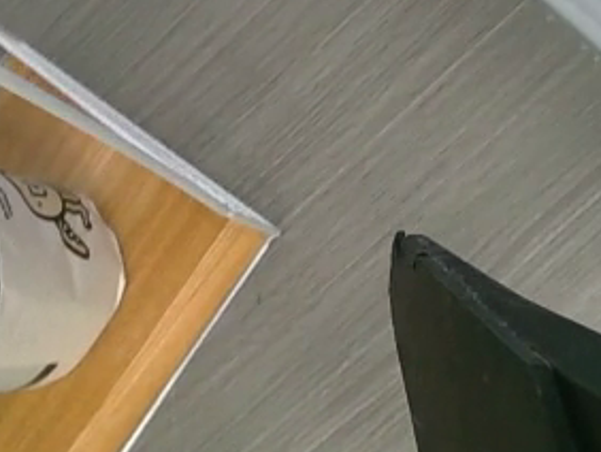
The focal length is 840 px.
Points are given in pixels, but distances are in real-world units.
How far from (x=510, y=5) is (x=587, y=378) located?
35.5 cm

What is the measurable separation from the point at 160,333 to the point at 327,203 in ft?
0.34

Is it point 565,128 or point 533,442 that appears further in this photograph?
point 565,128

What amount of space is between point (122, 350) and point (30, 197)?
0.325 feet

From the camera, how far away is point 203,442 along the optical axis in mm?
414

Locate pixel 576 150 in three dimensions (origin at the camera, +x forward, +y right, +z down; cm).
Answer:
(39.4, 12.5, -3.5)

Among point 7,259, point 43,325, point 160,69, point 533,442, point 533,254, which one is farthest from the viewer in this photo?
point 160,69

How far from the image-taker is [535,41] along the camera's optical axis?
1.329 ft

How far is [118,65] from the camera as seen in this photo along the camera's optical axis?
0.46 meters

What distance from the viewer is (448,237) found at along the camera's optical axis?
0.40 metres

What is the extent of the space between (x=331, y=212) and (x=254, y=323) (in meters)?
0.07

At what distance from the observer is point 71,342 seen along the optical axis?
15.17 inches

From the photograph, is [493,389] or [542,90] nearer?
[493,389]

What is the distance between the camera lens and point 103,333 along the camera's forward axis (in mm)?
421

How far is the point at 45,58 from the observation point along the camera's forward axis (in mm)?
467

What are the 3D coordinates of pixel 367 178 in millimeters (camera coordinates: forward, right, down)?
(414, 32, -24)

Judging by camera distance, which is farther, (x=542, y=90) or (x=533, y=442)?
(x=542, y=90)

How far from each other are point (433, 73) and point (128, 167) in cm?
16.2

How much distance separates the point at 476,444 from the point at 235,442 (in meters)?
0.32

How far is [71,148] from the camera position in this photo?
441 mm

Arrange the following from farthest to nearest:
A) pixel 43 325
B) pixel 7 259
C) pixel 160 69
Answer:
1. pixel 160 69
2. pixel 43 325
3. pixel 7 259

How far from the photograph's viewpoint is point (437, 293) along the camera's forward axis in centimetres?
12.2

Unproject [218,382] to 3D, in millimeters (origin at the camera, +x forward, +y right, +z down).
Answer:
(416, -41, 76)
